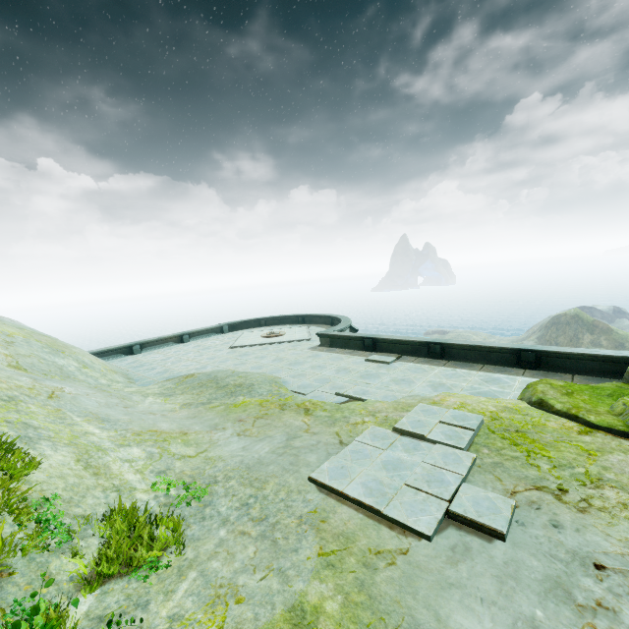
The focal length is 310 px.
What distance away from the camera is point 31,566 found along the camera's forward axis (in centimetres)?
399

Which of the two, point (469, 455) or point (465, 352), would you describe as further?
point (465, 352)

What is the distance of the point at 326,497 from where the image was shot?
5637 millimetres

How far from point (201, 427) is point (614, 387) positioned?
1155 cm

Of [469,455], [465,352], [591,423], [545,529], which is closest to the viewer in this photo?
[545,529]

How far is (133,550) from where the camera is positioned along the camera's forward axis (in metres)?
4.39

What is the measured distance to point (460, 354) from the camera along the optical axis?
14.4m

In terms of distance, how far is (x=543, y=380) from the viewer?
912 cm

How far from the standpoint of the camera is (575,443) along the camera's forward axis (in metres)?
6.54

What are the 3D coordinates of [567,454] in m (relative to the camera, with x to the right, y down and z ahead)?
(5.01, 2.77, 6.23)

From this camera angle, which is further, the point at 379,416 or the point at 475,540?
the point at 379,416

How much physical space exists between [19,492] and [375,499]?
18.0ft

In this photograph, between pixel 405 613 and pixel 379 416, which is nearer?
pixel 405 613

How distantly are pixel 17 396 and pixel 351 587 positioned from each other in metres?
8.20

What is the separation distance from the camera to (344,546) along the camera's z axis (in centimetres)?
461

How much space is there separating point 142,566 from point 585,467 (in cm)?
756

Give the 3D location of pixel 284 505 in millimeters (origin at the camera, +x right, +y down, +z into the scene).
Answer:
(-526, 3355, 5520)

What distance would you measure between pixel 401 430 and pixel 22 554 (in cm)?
668

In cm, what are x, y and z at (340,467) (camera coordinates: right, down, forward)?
(52, 305, 627)

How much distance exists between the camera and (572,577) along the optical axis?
12.9ft

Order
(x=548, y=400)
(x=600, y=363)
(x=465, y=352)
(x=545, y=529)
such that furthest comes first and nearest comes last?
(x=465, y=352)
(x=600, y=363)
(x=548, y=400)
(x=545, y=529)

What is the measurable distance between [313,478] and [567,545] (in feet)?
12.8

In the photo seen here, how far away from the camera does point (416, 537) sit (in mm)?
4691
